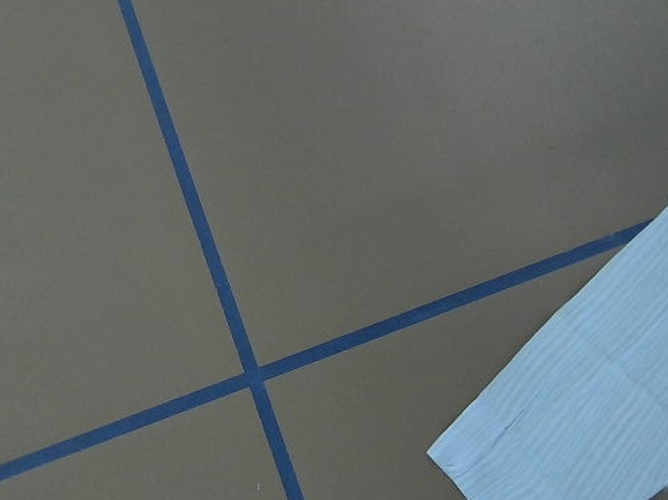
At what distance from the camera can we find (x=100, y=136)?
47.0 centimetres

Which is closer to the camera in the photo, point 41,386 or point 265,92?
point 41,386

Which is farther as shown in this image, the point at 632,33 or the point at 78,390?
the point at 632,33

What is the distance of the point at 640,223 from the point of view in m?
0.452

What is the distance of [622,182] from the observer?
459 mm

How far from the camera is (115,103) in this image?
0.477 metres

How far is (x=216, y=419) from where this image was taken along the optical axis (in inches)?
16.31

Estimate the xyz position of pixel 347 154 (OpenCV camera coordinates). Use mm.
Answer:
(10, -70, 465)

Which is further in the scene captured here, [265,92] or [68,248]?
[265,92]

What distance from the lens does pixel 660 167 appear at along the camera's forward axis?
0.462m

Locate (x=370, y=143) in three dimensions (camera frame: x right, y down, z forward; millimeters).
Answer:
(27, -79, 467)

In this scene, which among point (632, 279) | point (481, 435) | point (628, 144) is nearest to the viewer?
point (481, 435)

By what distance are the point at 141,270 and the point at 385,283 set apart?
173 millimetres

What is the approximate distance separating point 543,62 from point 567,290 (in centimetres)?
17.6

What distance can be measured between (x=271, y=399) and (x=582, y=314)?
0.717 ft

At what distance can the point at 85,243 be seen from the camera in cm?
44.8

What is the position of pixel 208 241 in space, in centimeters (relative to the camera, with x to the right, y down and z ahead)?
(-9.0, -0.6, 44.8)

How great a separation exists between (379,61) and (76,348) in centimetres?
30.6

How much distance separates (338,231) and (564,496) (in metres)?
0.229

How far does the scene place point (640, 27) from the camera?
1.615 ft

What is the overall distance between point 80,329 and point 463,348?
0.868 ft

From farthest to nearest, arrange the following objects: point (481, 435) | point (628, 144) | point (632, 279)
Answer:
point (628, 144), point (632, 279), point (481, 435)

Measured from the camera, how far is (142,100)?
47.8 centimetres
